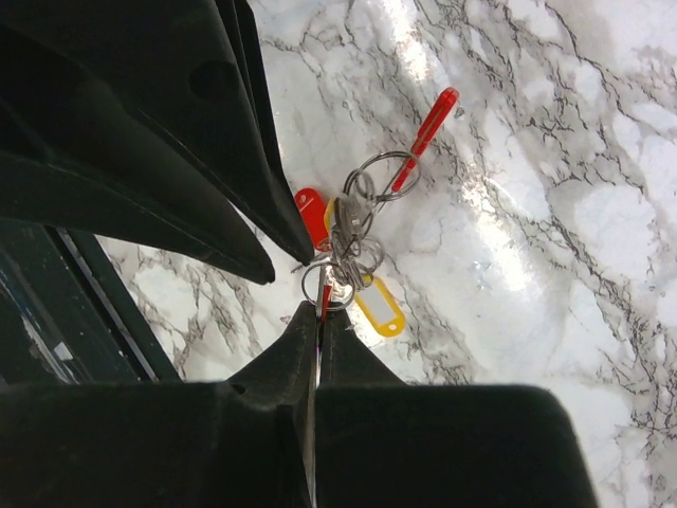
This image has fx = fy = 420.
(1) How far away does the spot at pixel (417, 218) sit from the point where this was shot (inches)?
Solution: That's 10.7 in.
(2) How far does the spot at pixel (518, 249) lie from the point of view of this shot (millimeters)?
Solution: Maybe 267 mm.
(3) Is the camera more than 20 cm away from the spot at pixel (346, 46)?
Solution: Yes.
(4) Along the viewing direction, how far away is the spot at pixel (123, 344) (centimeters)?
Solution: Maybe 34.4 cm.
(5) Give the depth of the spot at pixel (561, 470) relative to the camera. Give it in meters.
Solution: About 0.030 m.
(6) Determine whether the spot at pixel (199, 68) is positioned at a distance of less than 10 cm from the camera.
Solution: Yes.
